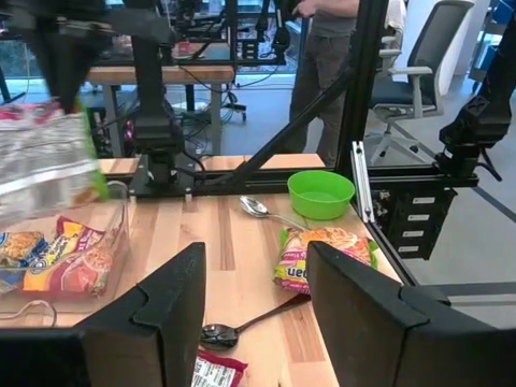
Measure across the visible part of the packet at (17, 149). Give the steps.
Physical span ≈ 9.4 cm
Edges: (9, 105), (30, 217)
Span in pixels = √((30 − 9)² + (217 − 105)²) = 114 px
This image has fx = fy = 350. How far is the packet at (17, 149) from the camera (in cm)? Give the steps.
Distance from the camera = focal length × physical span ÷ span in pixels = 350 × 9.4 ÷ 114 = 28.9 cm
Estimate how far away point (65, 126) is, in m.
0.316
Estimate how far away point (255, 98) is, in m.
4.090
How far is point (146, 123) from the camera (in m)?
0.601
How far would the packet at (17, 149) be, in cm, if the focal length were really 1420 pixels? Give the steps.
Distance from the camera = focal length × physical span ÷ span in pixels = 1420 × 9.4 ÷ 114 = 117.1 cm
